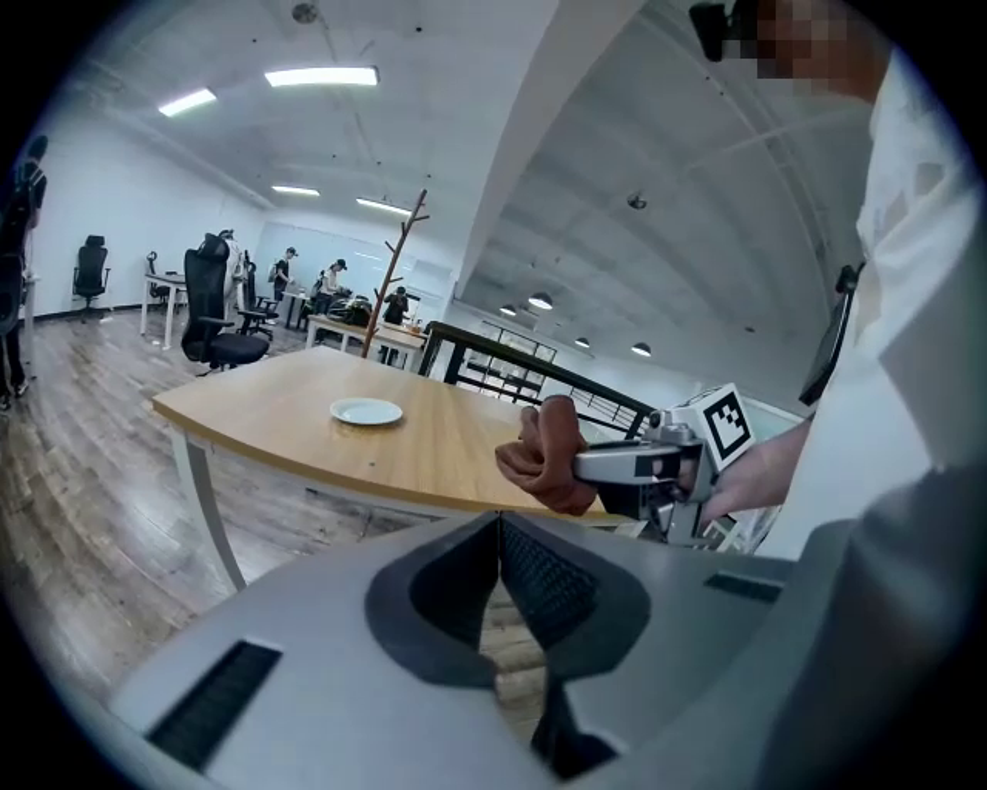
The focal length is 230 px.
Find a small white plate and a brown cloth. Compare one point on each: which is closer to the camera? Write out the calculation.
Small white plate: at (350, 409), depth ≈ 47.7 cm
Brown cloth: at (535, 462), depth ≈ 19.6 cm
Depths: 19.6 < 47.7
Closer to the camera: brown cloth
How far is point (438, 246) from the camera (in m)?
4.557
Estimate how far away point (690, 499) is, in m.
0.167
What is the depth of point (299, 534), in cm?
75.6
